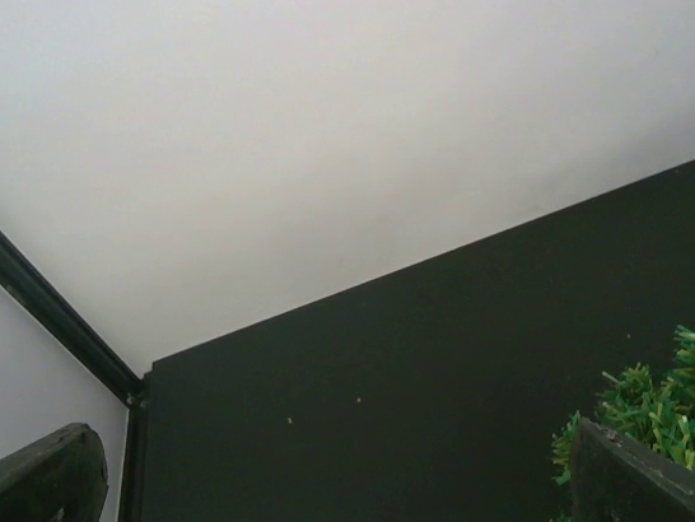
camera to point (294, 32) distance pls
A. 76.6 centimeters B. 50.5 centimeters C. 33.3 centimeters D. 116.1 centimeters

B

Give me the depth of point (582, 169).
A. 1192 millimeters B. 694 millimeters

B

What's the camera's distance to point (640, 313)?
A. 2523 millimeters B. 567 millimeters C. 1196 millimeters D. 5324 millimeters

B

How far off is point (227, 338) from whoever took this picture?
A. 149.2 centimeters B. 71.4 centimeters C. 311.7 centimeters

B

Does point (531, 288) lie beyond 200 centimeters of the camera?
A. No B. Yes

A

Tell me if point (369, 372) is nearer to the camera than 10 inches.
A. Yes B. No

B

